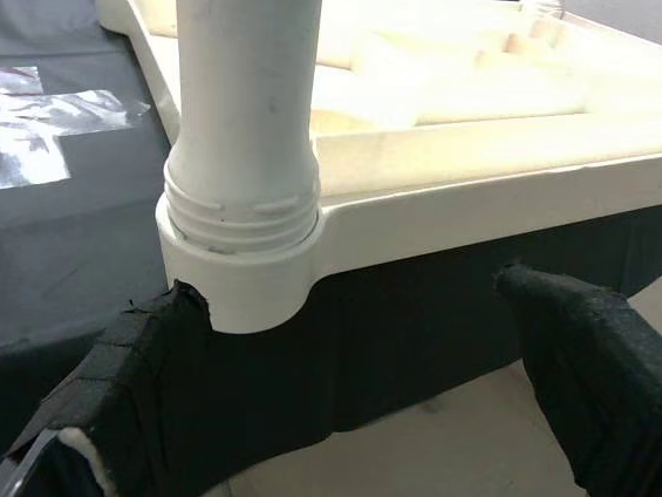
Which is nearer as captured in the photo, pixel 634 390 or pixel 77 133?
pixel 634 390

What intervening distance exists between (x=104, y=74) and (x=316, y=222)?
233 millimetres

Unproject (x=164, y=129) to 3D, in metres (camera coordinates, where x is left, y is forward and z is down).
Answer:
(0.090, 0.253, -0.064)

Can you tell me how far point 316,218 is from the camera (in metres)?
0.143

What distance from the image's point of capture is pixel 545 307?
8.7 cm

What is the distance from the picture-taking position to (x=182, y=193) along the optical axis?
133mm

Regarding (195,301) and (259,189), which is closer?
(195,301)

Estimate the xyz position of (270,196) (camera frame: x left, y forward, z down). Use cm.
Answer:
(1.7, 13.0, -1.4)

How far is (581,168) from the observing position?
0.202m

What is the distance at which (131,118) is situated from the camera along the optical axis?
0.856 feet

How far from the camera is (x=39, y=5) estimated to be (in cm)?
37.5

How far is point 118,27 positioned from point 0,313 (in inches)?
10.92

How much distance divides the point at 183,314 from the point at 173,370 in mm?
11

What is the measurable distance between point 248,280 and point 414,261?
74 mm

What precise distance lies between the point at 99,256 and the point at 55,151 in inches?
3.29

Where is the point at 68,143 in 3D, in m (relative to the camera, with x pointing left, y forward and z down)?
(0.132, 0.234, -0.053)

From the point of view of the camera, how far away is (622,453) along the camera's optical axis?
0.067 meters

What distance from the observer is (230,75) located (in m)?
0.110

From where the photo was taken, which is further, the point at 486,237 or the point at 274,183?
the point at 486,237

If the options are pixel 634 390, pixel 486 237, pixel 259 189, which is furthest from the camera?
pixel 486 237

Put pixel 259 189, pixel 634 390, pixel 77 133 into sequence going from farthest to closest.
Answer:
pixel 77 133
pixel 259 189
pixel 634 390

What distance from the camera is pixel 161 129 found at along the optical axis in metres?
0.257

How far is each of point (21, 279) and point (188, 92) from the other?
4.00 inches
